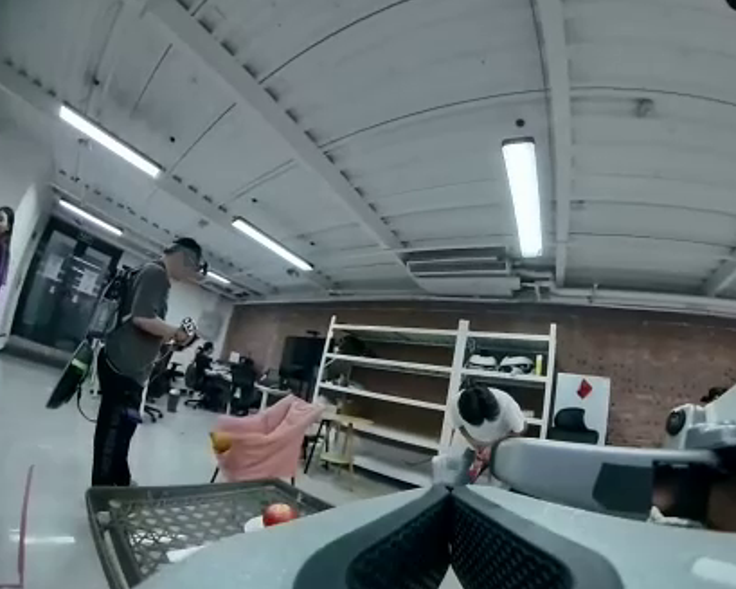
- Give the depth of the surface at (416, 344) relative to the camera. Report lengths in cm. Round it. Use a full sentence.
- The distance from the camera to the surface at (416, 344) is 398 centimeters.
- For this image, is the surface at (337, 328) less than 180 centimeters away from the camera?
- No.
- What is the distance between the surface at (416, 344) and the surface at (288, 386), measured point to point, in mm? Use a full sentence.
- The 3D distance between the surface at (416, 344) and the surface at (288, 386) comes to 2404 millimeters.
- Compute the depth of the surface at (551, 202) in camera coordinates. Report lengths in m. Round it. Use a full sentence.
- The surface at (551, 202) is at a depth of 2.13 meters.
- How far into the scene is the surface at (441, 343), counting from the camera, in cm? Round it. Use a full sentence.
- In camera coordinates, the surface at (441, 343) has a depth of 357 centimeters.
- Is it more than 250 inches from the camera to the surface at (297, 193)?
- No.
